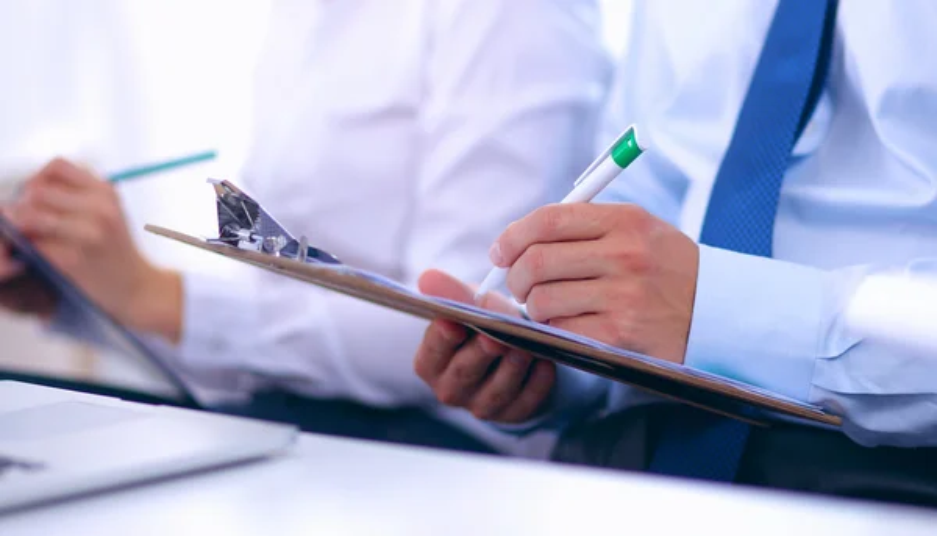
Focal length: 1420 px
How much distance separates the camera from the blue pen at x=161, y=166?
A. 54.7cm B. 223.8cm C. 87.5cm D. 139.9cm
C
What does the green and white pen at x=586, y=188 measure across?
1.1cm
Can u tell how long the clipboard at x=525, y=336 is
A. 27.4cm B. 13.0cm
A
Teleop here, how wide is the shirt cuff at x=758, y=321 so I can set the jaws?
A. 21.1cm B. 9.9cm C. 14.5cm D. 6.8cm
D
